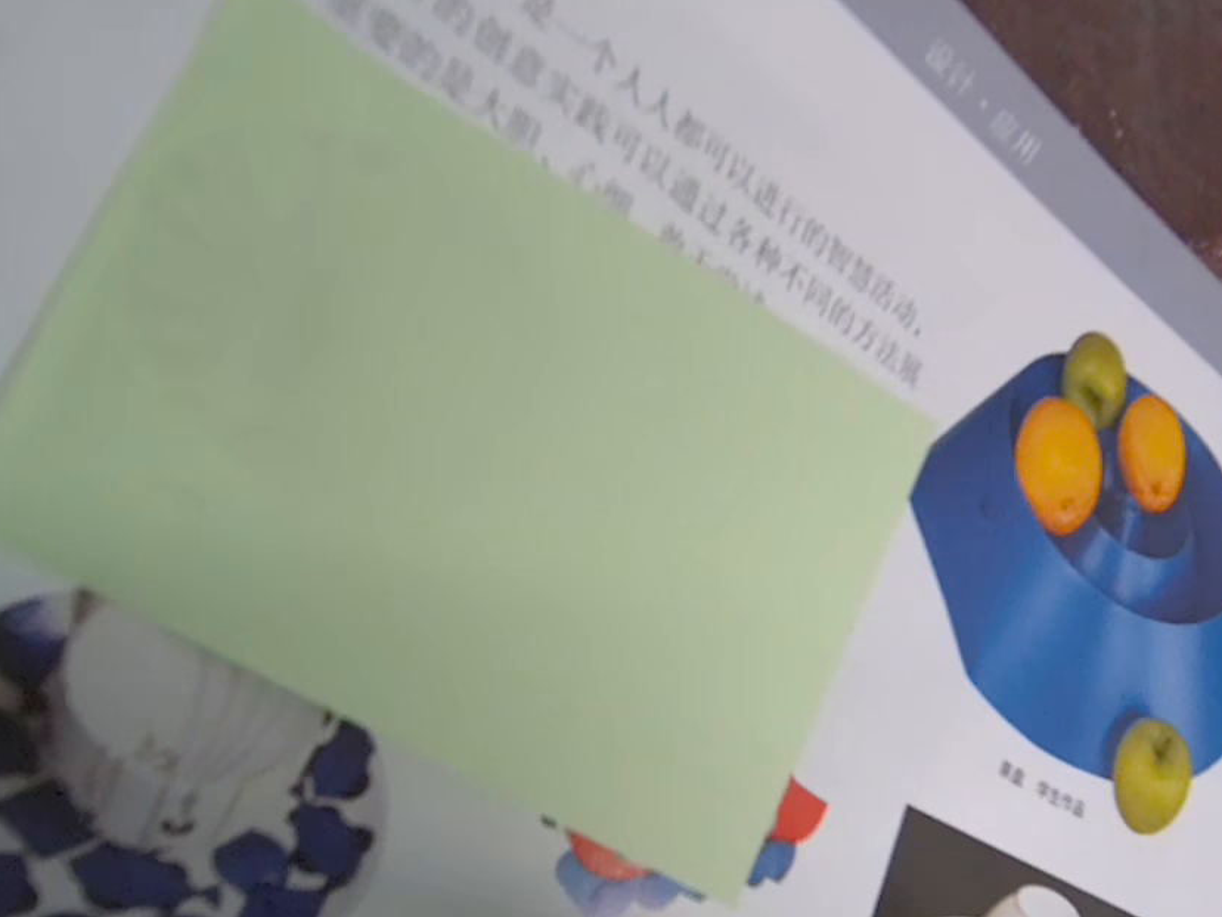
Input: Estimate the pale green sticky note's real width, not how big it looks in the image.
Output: 5.6 centimetres
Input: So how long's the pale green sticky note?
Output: 8.7 centimetres
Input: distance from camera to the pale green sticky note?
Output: 9.4 centimetres
